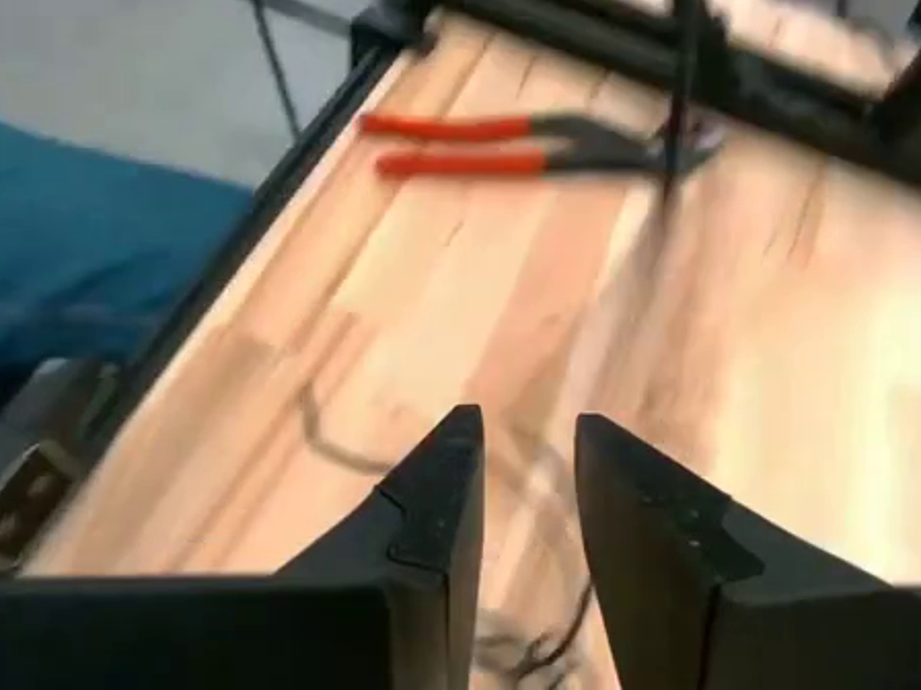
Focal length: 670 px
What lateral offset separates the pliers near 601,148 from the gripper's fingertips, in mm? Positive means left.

-75

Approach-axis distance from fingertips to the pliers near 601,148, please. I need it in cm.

35.3

